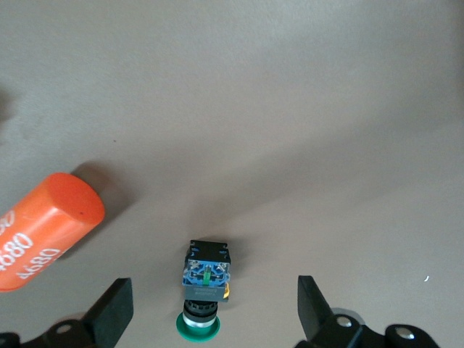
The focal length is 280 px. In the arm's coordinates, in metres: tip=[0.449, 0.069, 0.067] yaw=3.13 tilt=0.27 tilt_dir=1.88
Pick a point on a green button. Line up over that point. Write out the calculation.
Green button: at (204, 291)
Where the gripper would land: (213, 221)
Offset right in the picture ≈ -0.009 m
Offset up in the picture ≈ -0.045 m
Picture right, in the arm's axes = (cos(yaw), sin(yaw)) = (cos(3.13), sin(3.13)) = (-1.000, 0.012)
Picture up, in the arm's axes = (-sin(yaw), cos(yaw)) = (-0.012, -1.000)
Move = offset right × picture right + offset up × picture up = -0.009 × (-1.000, 0.012) + (-0.045) × (-0.012, -1.000) = (0.010, 0.045) m
New position = tip + move = (0.449, 0.069) + (0.010, 0.045) = (0.459, 0.114) m
Distance to move = √(0.010² + 0.045²) = 0.046 m
Lined up before the move (within 0.02 m)? 0.046 ≥ 0.02, so no
